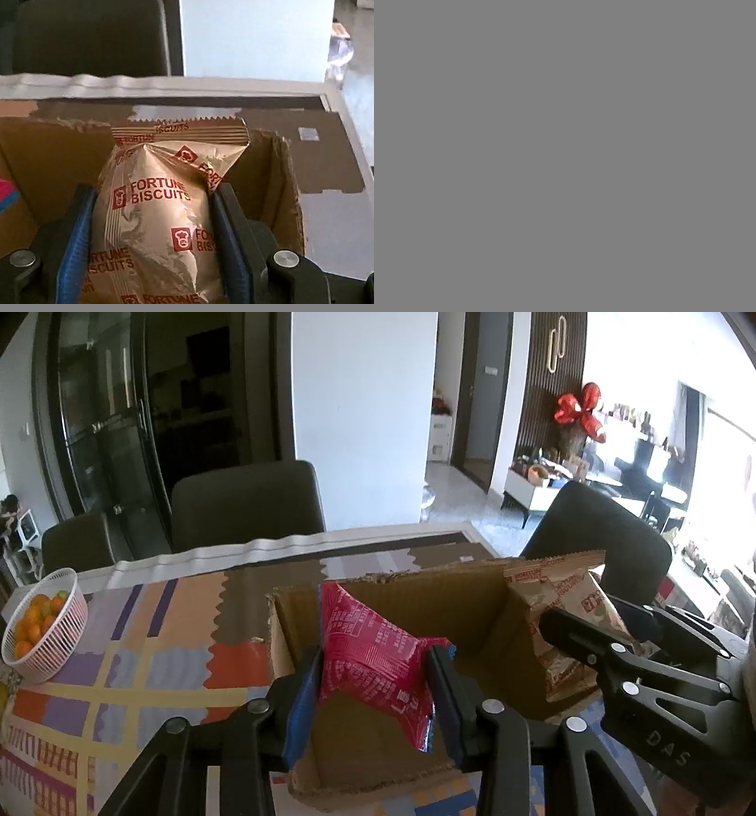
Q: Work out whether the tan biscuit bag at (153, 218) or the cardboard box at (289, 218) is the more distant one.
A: the cardboard box
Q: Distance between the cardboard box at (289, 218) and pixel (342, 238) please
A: around 179 mm
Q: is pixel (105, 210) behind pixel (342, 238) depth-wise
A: no
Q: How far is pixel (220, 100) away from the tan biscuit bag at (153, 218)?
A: around 450 mm
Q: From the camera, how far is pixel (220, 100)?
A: around 530 mm
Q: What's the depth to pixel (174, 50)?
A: around 1358 mm
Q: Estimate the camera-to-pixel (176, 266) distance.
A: around 90 mm
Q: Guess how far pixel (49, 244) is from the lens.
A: around 84 mm
